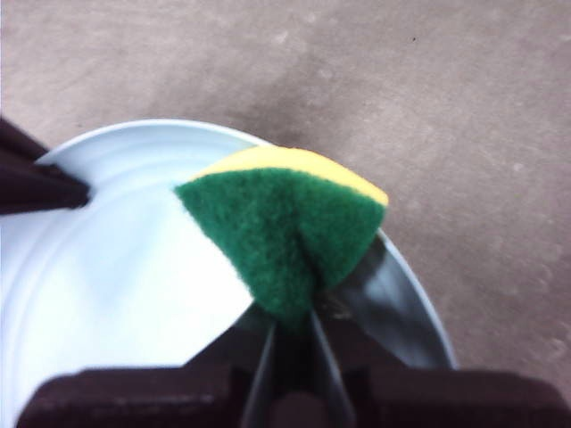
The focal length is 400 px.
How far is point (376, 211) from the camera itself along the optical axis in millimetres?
116

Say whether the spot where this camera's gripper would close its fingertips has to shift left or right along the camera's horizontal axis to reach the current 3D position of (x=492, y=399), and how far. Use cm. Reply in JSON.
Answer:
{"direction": "right", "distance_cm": 2.7}

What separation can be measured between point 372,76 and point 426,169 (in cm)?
10.5

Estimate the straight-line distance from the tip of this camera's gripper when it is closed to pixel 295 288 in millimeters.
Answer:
26

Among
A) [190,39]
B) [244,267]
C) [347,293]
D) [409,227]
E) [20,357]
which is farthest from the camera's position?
[190,39]

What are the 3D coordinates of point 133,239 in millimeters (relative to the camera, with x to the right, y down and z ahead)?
(-82, 14, 208)

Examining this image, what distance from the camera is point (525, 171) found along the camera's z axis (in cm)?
30.7

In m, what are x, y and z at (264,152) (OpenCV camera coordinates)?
(-0.008, -0.018, 0.116)

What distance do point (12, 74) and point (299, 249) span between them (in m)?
0.48

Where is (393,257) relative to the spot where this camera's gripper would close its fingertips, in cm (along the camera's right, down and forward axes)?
(3.8, -0.9, 1.6)

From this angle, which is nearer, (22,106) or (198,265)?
(198,265)

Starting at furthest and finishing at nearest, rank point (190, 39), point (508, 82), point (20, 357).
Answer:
point (190, 39) > point (508, 82) > point (20, 357)

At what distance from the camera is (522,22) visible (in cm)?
36.0

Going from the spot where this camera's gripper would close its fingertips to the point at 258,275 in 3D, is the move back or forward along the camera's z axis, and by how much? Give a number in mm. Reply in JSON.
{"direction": "back", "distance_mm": 29}

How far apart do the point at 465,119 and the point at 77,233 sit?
0.29 meters

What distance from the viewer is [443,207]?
1.004 feet

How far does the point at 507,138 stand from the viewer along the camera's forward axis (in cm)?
32.0

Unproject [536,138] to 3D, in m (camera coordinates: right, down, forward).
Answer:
(0.190, -0.058, 0.316)

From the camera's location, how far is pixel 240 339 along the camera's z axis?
0.297 ft

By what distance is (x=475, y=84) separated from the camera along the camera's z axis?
1.125 feet

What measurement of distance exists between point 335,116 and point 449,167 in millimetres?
105

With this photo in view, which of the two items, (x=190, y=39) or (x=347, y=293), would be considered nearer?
(x=347, y=293)

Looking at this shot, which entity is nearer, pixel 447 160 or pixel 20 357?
pixel 20 357

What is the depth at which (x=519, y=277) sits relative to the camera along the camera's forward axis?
276 mm

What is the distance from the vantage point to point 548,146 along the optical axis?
0.31 m

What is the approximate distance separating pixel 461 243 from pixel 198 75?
28.6 cm

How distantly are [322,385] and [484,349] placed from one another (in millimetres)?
216
